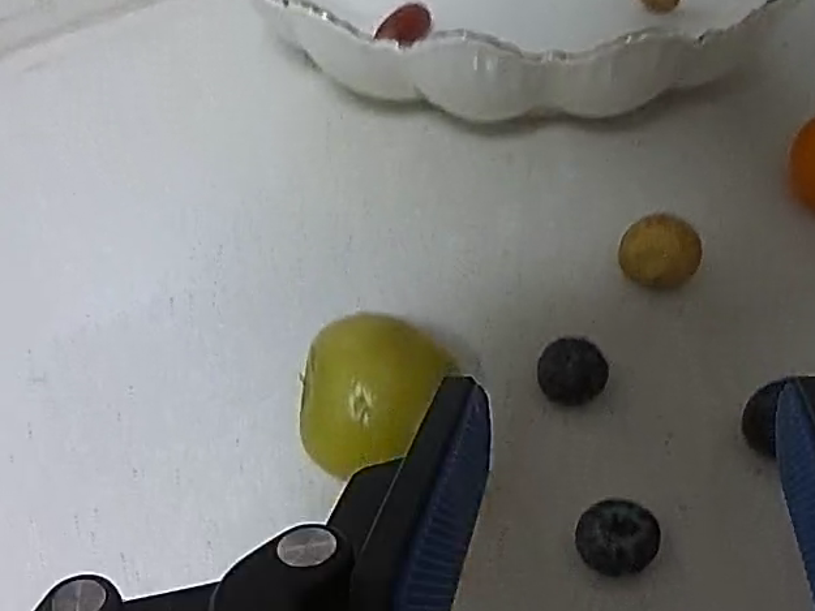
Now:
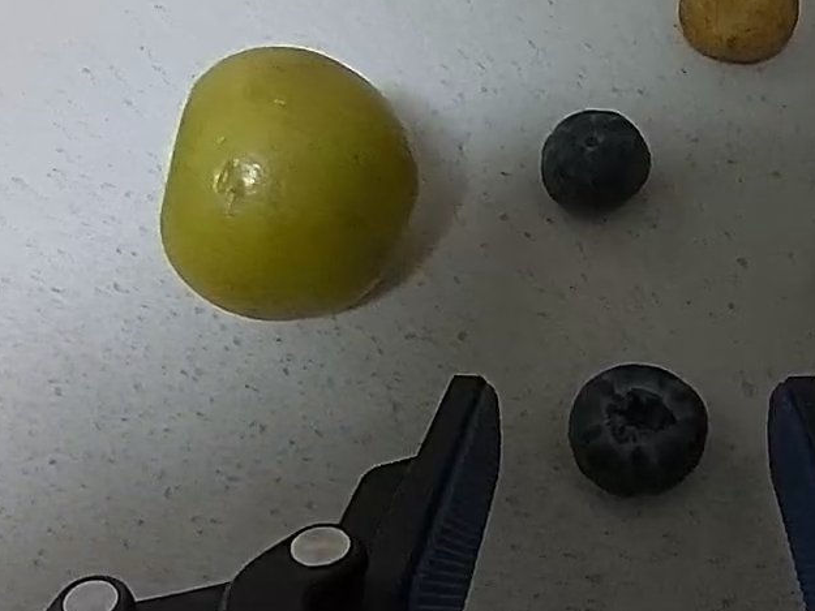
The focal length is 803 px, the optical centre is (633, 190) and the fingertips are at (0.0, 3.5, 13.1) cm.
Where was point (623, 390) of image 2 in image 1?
[607, 513]
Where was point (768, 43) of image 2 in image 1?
[682, 276]
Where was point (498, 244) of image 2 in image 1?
[511, 429]
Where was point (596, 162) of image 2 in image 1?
[574, 372]
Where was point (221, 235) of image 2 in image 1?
[353, 436]
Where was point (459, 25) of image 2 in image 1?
[458, 271]
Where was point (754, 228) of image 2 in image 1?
[679, 410]
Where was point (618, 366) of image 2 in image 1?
[601, 501]
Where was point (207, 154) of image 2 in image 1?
[341, 387]
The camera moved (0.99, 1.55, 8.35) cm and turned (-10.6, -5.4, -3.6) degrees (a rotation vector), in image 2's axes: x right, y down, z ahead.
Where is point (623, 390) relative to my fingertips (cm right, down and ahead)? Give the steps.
Match in image 1: (607, 513)
Lens distortion: too large to triangulate
Depth ~ 12.6 cm
Right of the camera = (x - centre x) * depth / focal length = (623 - 633) * 12.6 / 803 = -0.2 cm
Down from the camera = (y - centre y) * depth / focal length = (390 - 190) * 12.6 / 803 = 3.1 cm
From the fingertips = (right, down, depth) - fingertips = (-0.2, 3.1, 12.6) - (0.0, 3.5, 13.1) = (-0.2, -0.4, -0.5) cm
Between the fingers? yes
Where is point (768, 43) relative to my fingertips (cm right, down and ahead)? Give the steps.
Match in image 1: (682, 276)
Lens distortion: small
Without the rotation = (682, 276) rotated by (10.6, 5.4, 3.6) degrees = (758, 132)
Parallax in y = 132 - 43 = 89 px
Pixels from centre = 132 - 190 = -58 px
Depth = (focal length * move down - pixels from centre * move ahead) / parallax = (803 * 1.55 - (-58) * 8.35) / 89 = (1244.65 - (-484.3)) / 89 = 1728.95 / 89 = 19.4 cm
Right of the camera = (x - centre x) * depth / focal length = (768 - 633) * 19.4 / 803 = 3.3 cm
Down from the camera = (y - centre y) * depth / focal length = (43 - 190) * 19.4 / 803 = -3.6 cm
From the fingertips = (right, down, depth) - fingertips = (3.3, -3.6, 19.4) - (0.0, 3.5, 13.1) = (3.3, -7.1, 6.3) cm
Between the fingers? no
